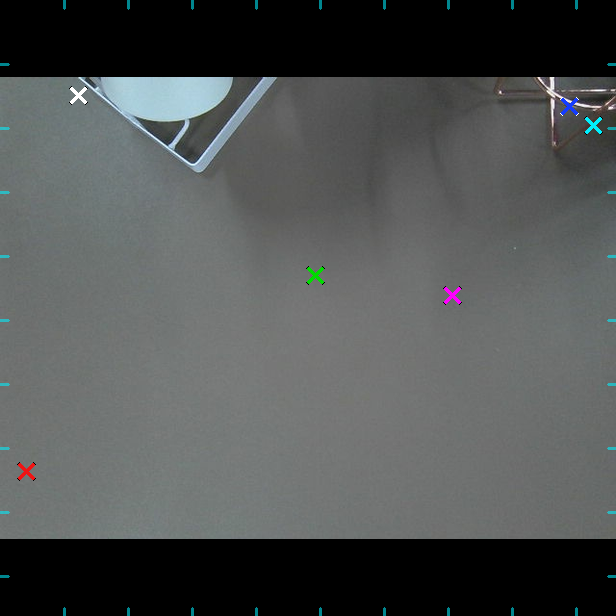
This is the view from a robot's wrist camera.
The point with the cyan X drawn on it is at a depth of 32.3cm.
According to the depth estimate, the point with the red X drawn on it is 33.7cm from the camera.
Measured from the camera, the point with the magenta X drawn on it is 32.2cm away.
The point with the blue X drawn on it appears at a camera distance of 32.4cm.
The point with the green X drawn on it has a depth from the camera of 33.1cm.
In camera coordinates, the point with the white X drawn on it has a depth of 35.8cm.
